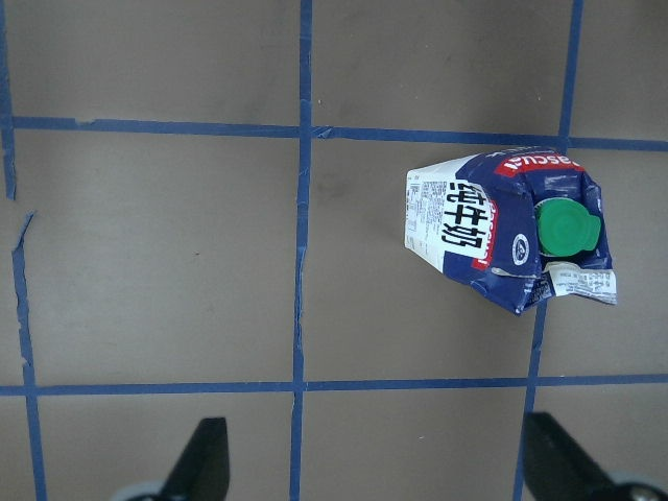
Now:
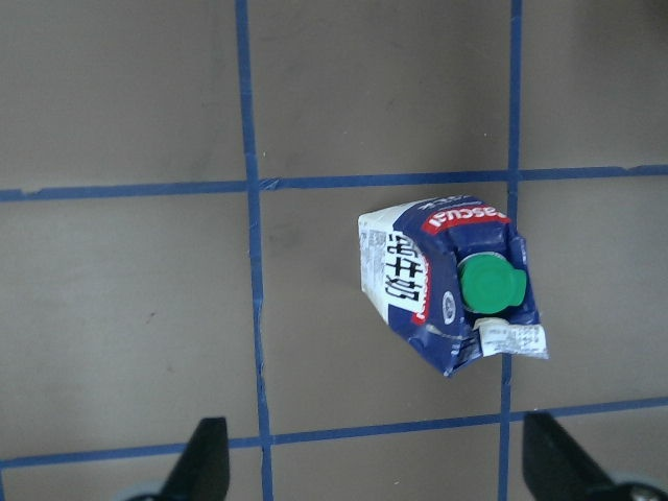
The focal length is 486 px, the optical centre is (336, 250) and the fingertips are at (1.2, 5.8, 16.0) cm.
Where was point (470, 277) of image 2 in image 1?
[546, 219]
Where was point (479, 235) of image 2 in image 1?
[555, 181]
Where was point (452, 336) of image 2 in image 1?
[524, 276]
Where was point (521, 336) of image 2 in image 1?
[592, 280]
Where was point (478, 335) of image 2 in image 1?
[549, 277]
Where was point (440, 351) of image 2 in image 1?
[510, 291]
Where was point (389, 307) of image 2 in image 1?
[446, 254]
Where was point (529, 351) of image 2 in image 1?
[600, 294]
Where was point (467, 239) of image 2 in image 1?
[543, 184]
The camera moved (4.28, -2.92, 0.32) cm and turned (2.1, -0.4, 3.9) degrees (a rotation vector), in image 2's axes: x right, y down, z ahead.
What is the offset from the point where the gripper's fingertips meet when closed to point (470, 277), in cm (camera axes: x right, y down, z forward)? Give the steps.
In image 1: (546, 219)
Lens distortion: small
Corrected for the turn = (546, 219) rotated by (-2.1, 0.4, -3.9) degrees = (548, 222)
Parallax in x = 548 - 470 = 78 px
Pixels from centre = 548 - 336 = 212 px
Depth = (focal length * move right - pixels from centre * move ahead) / parallax = (486 * 4.28 - 212 * 0.32) / 78 = (2080.08 - 67.84) / 78 = 2012.24 / 78 = 25.8 cm
Right of the camera = (x - centre x) * depth / focal length = (470 - 336) * 25.8 / 486 = 7.1 cm
Down from the camera = (y - centre y) * depth / focal length = (277 - 250) * 25.8 / 486 = 1.4 cm
Offset = (right, down, depth) - fingertips = (7.1, 1.4, 25.8) - (1.2, 5.8, 16.0) = (5.9, -4.4, 9.8) cm
If I closed now, would that point be between the fingertips? no
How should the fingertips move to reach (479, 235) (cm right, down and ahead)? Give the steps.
In image 1: (555, 181)
Lens distortion: small
Corrected for the turn = (555, 181) rotated by (-2.1, 0.4, -3.9) degrees = (553, 184)
Parallax in x = 553 - 479 = 74 px
Pixels from centre = 553 - 336 = 217 px
Depth = (focal length * move right - pixels from centre * move ahead) / parallax = (486 * 4.28 - 217 * 0.32) / 74 = (2080.08 - 69.44) / 74 = 2010.64 / 74 = 27.2 cm
Right of the camera = (x - centre x) * depth / focal length = (479 - 336) * 27.2 / 486 = 8.0 cm
Down from the camera = (y - centre y) * depth / focal length = (235 - 250) * 27.2 / 486 = -0.8 cm
Offset = (right, down, depth) - fingertips = (8.0, -0.8, 27.2) - (1.2, 5.8, 16.0) = (6.8, -6.6, 11.2) cm
If I closed now, would that point be between the fingertips? no
